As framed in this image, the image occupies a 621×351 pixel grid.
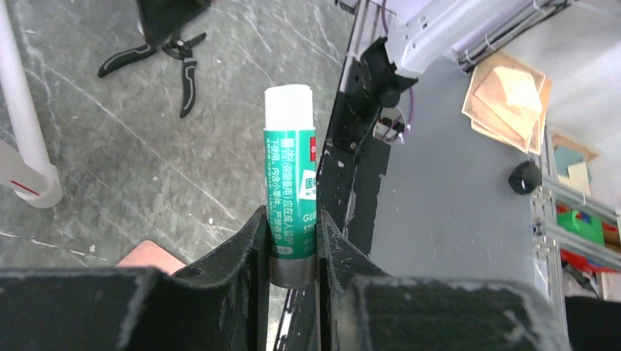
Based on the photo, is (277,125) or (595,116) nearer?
(277,125)

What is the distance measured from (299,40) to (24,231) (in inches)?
20.08

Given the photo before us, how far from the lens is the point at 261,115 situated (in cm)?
52.3

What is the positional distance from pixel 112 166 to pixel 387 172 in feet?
1.43

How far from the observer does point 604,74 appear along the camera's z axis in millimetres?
927

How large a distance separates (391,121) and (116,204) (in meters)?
0.47

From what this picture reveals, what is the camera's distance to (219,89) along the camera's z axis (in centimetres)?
50.9

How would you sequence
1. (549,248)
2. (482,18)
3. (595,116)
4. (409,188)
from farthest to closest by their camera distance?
(595,116), (549,248), (409,188), (482,18)

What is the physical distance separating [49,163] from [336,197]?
389mm

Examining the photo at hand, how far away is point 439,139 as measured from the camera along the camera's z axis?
2.160 feet

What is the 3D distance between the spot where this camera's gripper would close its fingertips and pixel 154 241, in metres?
0.33

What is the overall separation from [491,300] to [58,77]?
0.56 meters

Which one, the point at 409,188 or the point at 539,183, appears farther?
the point at 539,183

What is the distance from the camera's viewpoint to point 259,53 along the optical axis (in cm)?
56.0

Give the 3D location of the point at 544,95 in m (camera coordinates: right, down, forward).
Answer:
(0.610, -0.214, 0.812)

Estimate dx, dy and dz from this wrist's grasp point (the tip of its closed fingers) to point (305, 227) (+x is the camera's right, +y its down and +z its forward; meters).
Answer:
(0.004, 0.001, -0.033)

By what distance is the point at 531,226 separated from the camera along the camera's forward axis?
2.239 ft

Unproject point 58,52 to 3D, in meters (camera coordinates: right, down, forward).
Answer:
(-0.350, -0.175, 0.436)

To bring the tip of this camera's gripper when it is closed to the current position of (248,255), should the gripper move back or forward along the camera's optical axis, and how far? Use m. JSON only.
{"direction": "back", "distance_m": 0.060}

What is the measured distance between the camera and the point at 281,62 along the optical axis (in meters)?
0.57

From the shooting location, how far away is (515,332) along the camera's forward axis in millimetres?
30

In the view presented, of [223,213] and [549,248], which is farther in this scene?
[549,248]

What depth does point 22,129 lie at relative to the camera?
0.37 meters

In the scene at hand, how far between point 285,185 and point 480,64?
842 mm

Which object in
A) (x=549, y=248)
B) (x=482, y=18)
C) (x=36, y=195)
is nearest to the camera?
(x=36, y=195)

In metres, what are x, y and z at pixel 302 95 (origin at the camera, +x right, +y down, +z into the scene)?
(-0.002, -0.029, 0.110)

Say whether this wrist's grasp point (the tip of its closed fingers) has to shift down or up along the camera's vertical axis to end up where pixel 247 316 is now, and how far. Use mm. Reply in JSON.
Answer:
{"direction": "down", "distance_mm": 20}
